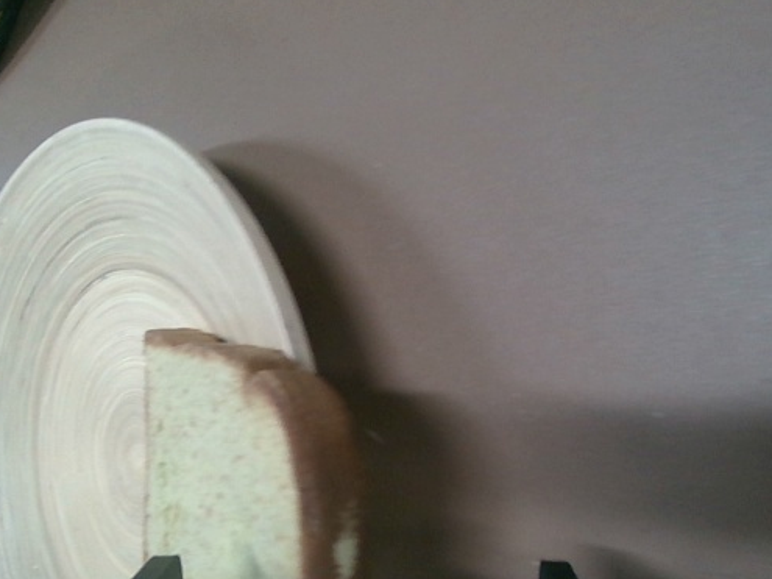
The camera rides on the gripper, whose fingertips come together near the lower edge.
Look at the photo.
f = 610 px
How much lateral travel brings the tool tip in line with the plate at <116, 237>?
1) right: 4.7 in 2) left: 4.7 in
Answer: 2) left: 4.7 in
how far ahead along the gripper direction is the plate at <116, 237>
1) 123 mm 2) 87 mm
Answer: 1) 123 mm
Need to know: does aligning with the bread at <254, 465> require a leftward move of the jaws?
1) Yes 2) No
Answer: 1) Yes
